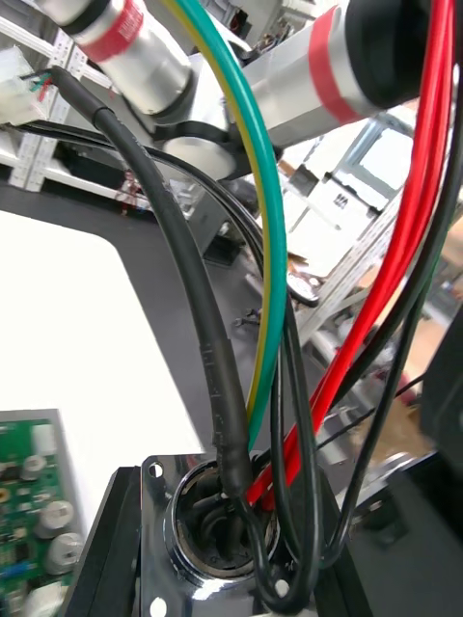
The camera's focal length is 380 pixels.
Input: Is the surface at (231,294) more remote from the camera than the surface at (155,472)?
Output: Yes
Input: Which is nearer to the camera, would you say: the surface at (95,163) or the surface at (136,555)?
Output: The surface at (136,555)
Input: What's the straight distance from the surface at (231,294) over to the surface at (155,472)? (Unit: millimeters)
Output: 2659 mm
Input: Of the surface at (104,241) and the surface at (86,285), which sits deeper in the scene?
Output: The surface at (104,241)
Input: Can you tell how far the surface at (186,320) is from the camera? (Unit: millimeters)
Output: 2157 mm
Input: The surface at (95,163) is how far from the surface at (136,555)? (Unit: millimeters)
Output: 2668 mm
